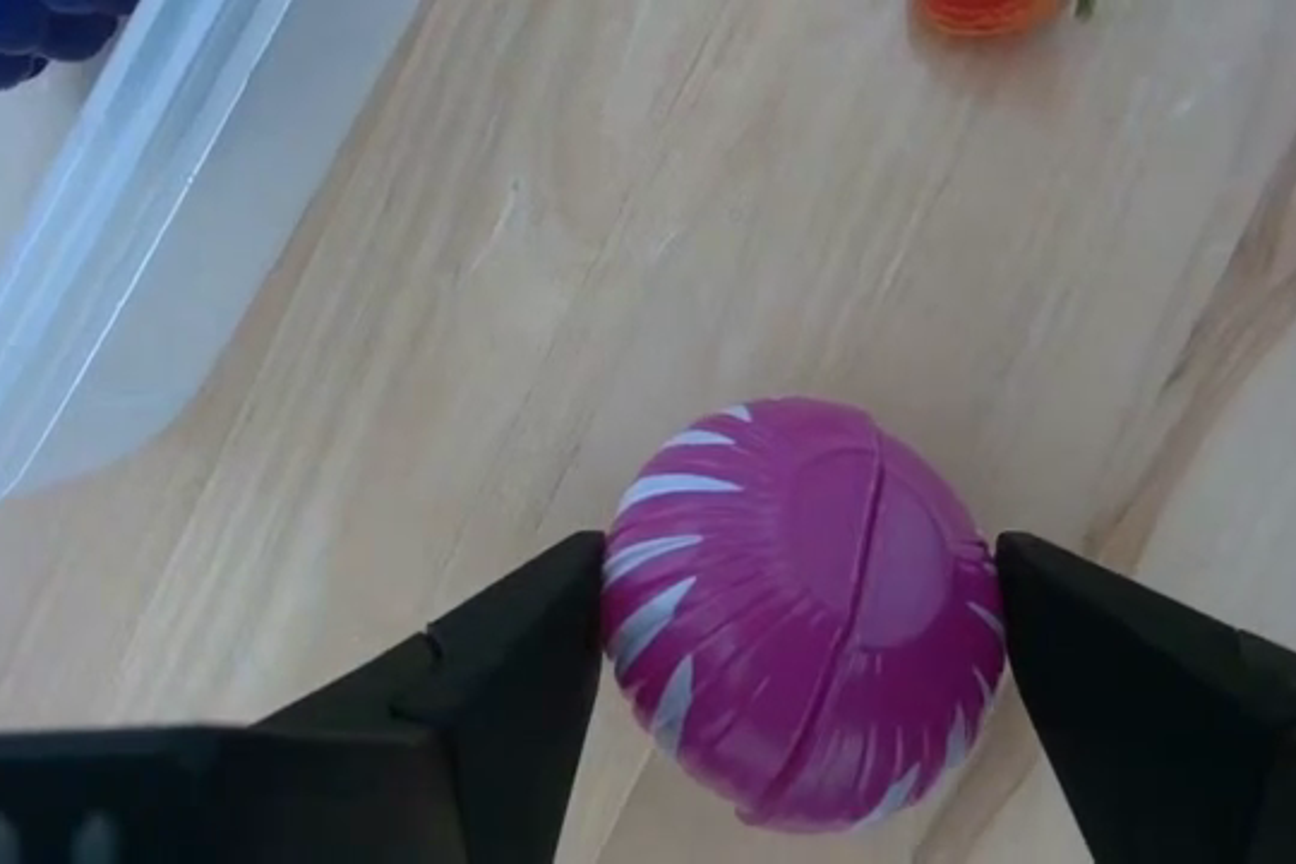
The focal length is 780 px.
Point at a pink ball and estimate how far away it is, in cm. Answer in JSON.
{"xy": [807, 639], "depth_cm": 8.8}
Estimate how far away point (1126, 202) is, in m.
0.125
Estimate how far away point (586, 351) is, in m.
0.133
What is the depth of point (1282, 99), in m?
0.123
